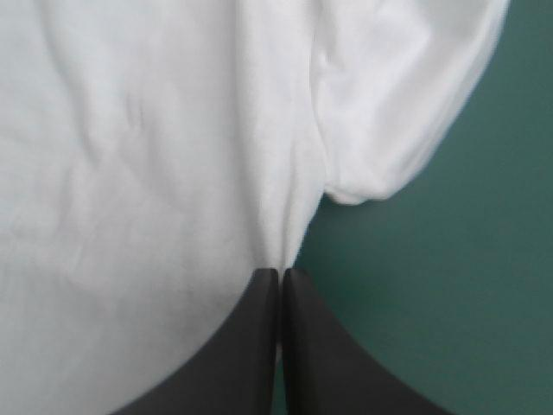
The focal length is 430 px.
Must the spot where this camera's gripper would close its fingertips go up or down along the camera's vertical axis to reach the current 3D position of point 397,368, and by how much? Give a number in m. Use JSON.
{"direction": "down", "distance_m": 0.053}

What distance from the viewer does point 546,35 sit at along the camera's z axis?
20.1cm

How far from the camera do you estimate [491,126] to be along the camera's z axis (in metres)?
0.203

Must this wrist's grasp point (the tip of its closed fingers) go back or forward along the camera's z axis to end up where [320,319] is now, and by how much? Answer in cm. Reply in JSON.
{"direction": "back", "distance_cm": 3.2}

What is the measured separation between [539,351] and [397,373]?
67mm

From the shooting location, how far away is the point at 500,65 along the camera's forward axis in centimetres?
20.3

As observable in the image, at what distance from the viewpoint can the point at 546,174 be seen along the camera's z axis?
0.202 m

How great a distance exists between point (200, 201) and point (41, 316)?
9.0 cm

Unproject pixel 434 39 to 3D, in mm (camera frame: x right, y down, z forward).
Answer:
(73, -68, 198)

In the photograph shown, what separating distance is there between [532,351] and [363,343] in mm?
79

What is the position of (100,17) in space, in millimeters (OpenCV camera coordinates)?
(-85, -83, 210)

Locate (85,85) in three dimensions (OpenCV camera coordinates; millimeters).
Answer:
(-92, -49, 207)

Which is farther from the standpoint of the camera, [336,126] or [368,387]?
[336,126]

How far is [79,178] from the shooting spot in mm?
208

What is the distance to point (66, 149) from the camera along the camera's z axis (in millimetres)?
209

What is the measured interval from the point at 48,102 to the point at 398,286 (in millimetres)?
190

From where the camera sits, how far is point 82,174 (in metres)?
0.208

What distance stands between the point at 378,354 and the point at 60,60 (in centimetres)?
20.8

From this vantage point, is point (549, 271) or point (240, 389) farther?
point (549, 271)

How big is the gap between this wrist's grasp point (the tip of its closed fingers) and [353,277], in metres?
0.088

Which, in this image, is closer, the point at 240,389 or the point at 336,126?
the point at 240,389

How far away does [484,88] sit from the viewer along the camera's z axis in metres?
0.203

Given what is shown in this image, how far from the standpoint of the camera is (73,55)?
0.682 feet

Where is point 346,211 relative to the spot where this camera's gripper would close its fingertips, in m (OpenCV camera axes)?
(0.032, -0.021, 0.080)
